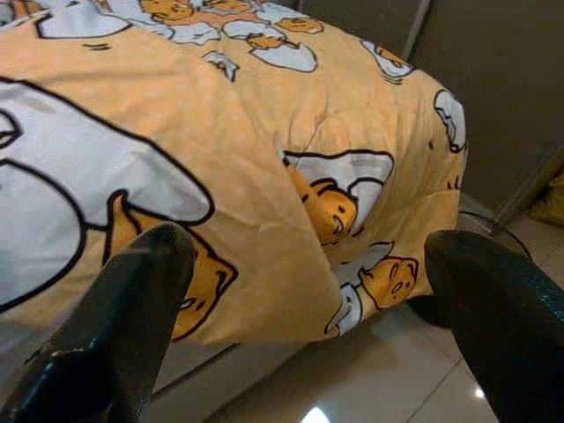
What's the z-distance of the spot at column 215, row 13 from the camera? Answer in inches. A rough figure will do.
approx. 28 inches
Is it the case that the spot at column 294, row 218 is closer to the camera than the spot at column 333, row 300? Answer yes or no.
yes
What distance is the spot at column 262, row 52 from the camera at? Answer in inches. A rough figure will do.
approx. 22 inches
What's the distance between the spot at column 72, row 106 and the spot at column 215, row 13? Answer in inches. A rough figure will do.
approx. 20 inches
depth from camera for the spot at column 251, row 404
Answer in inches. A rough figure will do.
approx. 31 inches
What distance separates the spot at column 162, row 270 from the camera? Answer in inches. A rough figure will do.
approx. 3 inches
